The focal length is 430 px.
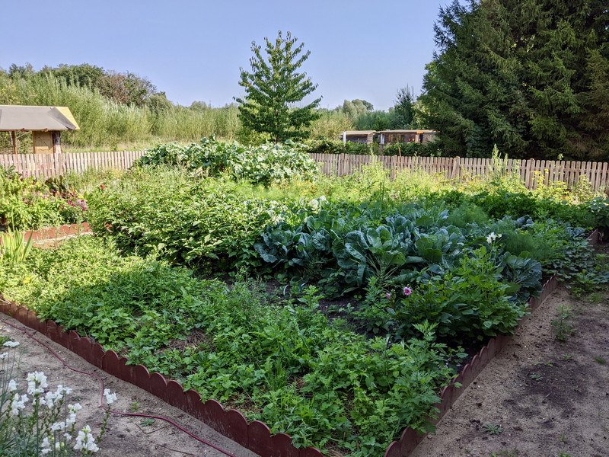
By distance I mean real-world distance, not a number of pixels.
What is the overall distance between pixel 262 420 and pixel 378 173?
6.87 metres

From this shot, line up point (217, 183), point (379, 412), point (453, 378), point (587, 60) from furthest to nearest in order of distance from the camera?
point (587, 60), point (217, 183), point (453, 378), point (379, 412)

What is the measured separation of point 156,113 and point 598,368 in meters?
30.7

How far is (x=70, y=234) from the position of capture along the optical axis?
6703mm

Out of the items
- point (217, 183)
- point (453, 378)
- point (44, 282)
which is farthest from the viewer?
point (217, 183)

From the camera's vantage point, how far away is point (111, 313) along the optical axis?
3.58 metres

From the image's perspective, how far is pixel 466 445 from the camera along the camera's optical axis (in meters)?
2.49

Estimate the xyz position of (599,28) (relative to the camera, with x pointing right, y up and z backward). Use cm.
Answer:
(1133, 767, -1667)

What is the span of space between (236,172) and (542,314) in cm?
655

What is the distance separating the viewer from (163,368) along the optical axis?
2943 mm

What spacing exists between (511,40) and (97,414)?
65.9 feet

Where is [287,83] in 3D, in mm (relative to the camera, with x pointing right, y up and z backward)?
(-768, 6504, -19469)

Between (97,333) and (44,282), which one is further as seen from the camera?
(44,282)

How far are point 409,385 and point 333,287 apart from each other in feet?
6.04

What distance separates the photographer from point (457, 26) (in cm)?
1936

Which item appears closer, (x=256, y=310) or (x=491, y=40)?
(x=256, y=310)

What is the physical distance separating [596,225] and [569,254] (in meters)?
1.45

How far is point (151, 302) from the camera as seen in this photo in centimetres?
393

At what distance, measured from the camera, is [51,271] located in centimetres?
453

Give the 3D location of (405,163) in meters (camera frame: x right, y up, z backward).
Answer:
(3.14, 2.02, -13.50)

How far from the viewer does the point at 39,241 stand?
6.37m

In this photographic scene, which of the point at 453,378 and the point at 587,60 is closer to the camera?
the point at 453,378

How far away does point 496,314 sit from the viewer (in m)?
3.23
